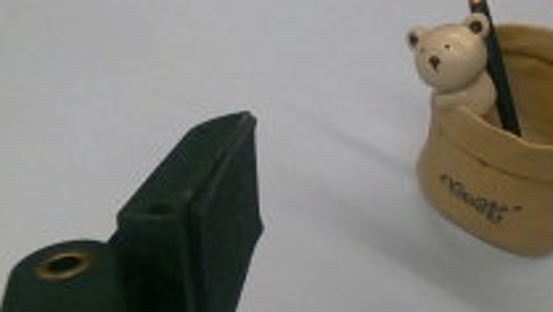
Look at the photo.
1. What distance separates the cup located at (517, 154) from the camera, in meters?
0.203 m
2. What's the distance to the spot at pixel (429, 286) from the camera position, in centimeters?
25.3 cm
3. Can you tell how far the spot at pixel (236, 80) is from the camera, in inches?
14.4 in
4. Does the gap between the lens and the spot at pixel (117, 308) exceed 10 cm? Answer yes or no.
no
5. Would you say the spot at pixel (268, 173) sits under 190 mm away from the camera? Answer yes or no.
no
